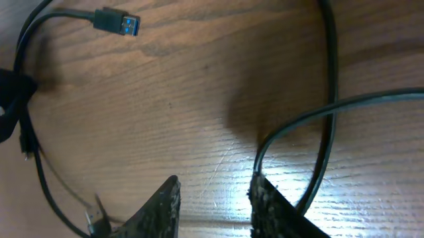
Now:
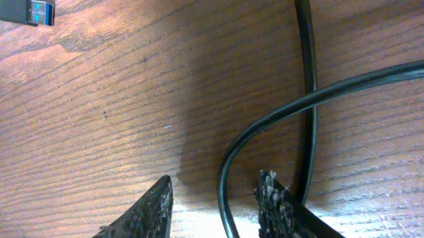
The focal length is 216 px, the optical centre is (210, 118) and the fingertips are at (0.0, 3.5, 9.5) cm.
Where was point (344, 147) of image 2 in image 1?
[354, 145]
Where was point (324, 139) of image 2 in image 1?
[340, 137]
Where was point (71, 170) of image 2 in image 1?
[138, 146]
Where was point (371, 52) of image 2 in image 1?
[381, 76]
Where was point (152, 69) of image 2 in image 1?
[211, 75]
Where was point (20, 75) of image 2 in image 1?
[106, 71]
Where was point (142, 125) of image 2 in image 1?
[199, 116]
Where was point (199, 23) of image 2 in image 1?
[251, 44]
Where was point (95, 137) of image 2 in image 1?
[160, 122]
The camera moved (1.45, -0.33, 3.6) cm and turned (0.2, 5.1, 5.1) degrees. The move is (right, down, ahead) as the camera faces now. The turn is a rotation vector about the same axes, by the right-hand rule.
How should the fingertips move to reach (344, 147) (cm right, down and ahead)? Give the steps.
Same point in image 1: (354, 145)
Lens distortion: small
Without the rotation = (354, 145) rotated by (-0.2, -5.1, -5.1) degrees = (330, 133)
Disparity in x = 330 − 344 = -14 px
Pixels from centre = 330 − 210 = 120 px
Depth = (focal length × move right − pixels from centre × move ahead) ÷ disparity = (216 × 1.45 − 120 × 3.6) ÷ (-14) = (313.2 − 432) ÷ (-14) = -118.8 ÷ (-14) = 8.5 cm
Right of the camera = (x − centre x) × depth ÷ focal length = (344 − 210) × 8.5 ÷ 216 = 5.3 cm
Down from the camera = (y − centre y) × depth ÷ focal length = (147 − 118) × 8.5 ÷ 216 = 1.1 cm
From the fingertips = (right, down, depth) − fingertips = (5.3, 1.1, 8.5) − (0.0, 3.5, 9.5) = (5.3, -2.4, -1.0) cm
Would closing now pinch that exact spot? no
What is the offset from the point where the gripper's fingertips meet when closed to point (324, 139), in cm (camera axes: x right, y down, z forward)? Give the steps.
Same point in image 1: (340, 137)
Lens distortion: small, but the point shifts too little to triangulate reliably
Estimated depth ≈ 9.0 cm
Right of the camera = (x − centre x) × depth ÷ focal length = (324 − 210) × 9.0 ÷ 216 = 4.8 cm
Down from the camera = (y − centre y) × depth ÷ focal length = (139 − 118) × 9.0 ÷ 216 = 0.9 cm
From the fingertips = (right, down, depth) − fingertips = (4.8, 0.9, 9.0) − (0.0, 3.5, 9.5) = (4.8, -2.6, -0.5) cm
Would closing now pinch that exact spot? no
